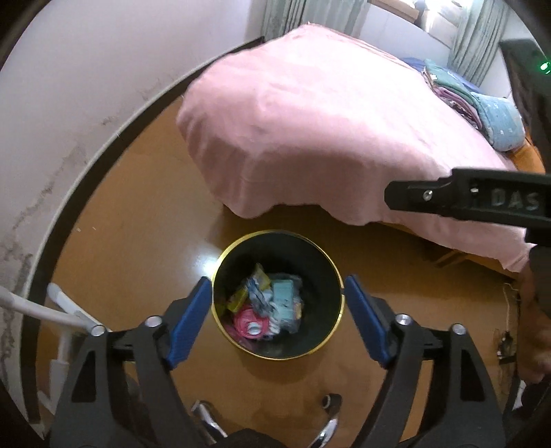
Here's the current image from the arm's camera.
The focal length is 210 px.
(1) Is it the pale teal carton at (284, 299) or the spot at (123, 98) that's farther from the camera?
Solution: The farther one is the spot at (123, 98).
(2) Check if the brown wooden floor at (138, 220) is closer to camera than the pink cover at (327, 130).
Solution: No.
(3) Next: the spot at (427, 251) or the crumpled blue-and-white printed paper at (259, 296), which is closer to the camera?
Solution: Looks like the crumpled blue-and-white printed paper at (259, 296).
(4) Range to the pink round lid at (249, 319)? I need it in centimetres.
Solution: 47.6 centimetres.
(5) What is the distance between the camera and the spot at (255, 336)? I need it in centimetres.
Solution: About 45.8 centimetres.
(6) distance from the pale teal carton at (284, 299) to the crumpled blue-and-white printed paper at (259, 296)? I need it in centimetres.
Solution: Around 6.7 centimetres.
